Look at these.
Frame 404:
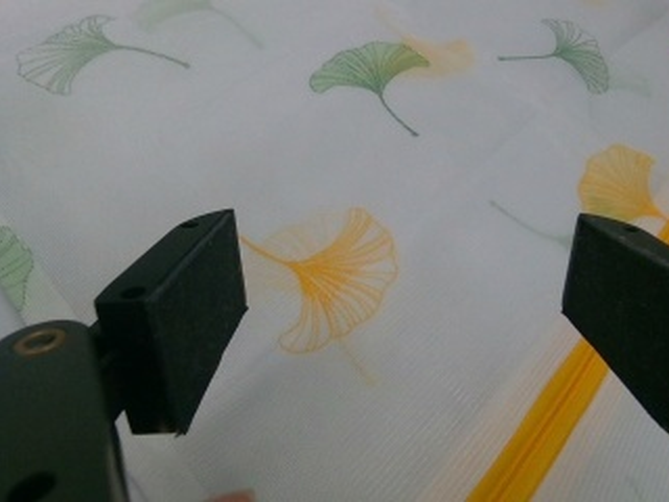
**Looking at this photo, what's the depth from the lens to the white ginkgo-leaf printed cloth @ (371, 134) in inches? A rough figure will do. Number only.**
7

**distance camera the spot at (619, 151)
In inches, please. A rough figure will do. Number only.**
7

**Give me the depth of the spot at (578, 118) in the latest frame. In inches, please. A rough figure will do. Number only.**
8

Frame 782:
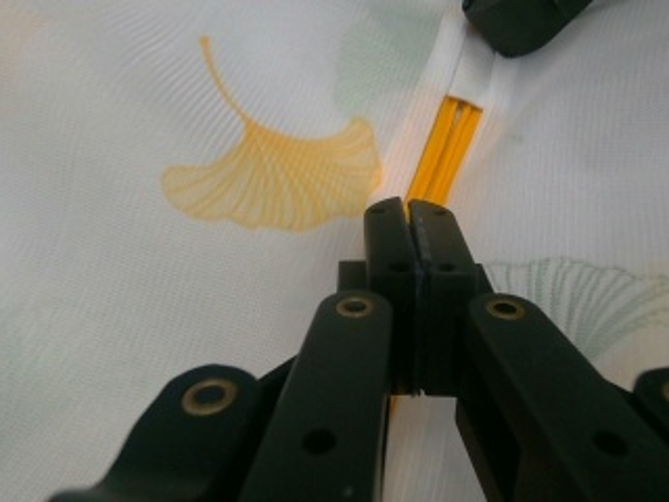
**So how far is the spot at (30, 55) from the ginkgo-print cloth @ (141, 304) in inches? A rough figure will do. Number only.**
3

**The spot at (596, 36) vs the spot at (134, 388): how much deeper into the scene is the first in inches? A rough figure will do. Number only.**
1

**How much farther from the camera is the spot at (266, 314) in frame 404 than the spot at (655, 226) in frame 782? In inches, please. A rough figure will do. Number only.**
1

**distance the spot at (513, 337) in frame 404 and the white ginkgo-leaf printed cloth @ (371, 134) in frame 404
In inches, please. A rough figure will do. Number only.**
4

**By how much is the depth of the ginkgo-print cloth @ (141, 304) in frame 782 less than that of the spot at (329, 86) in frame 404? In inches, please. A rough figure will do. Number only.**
3

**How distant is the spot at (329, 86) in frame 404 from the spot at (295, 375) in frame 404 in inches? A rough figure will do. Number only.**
5

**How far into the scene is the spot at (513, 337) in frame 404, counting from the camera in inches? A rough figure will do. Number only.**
5

